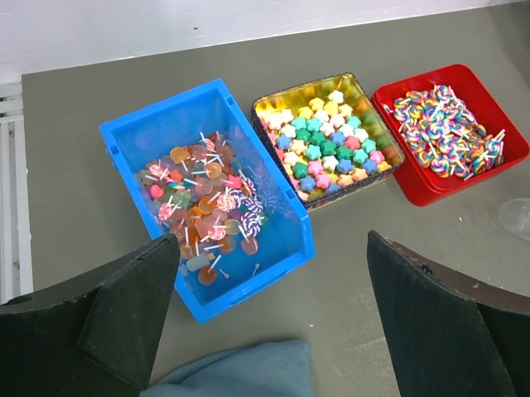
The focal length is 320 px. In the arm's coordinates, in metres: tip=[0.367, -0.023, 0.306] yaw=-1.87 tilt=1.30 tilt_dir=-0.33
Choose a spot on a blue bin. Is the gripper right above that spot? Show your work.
Blue bin: at (141, 136)
Where the gripper would land: (253, 308)
Error right in the picture ≈ -0.143 m
Error up in the picture ≈ 0.184 m
Picture right, in the arm's axes = (cos(yaw), sin(yaw)) = (cos(-1.87), sin(-1.87)) = (-0.295, -0.956)
Picture up, in the arm's axes = (-sin(yaw), cos(yaw)) = (0.956, -0.295)
Move = error right × picture right + error up × picture up = -0.143 × (-0.295, -0.956) + 0.184 × (0.956, -0.295) = (0.218, 0.082) m
Goal = tip + move = (0.367, -0.023) + (0.218, 0.082) = (0.585, 0.059) m
Length of the move = √(0.218² + 0.082²) = 0.233 m
Lined up (within 0.02 m)? 0.233 ≥ 0.02, so no
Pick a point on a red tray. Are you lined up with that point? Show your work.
Red tray: at (424, 188)
Where the gripper would land: (253, 308)
Error right in the picture ≈ 0.231 m
Error up in the picture ≈ 0.155 m
Picture right, in the arm's axes = (cos(yaw), sin(yaw)) = (cos(-1.87), sin(-1.87)) = (-0.295, -0.956)
Picture up, in the arm's axes = (-sin(yaw), cos(yaw)) = (0.956, -0.295)
Move = error right × picture right + error up × picture up = 0.231 × (-0.295, -0.956) + 0.155 × (0.956, -0.295) = (0.080, -0.267) m
Goal = tip + move = (0.367, -0.023) + (0.080, -0.267) = (0.447, -0.290) m
Length of the move = √(0.080² + (-0.267)²) = 0.279 m
Lined up (within 0.02 m)? 0.279 ≥ 0.02, so no
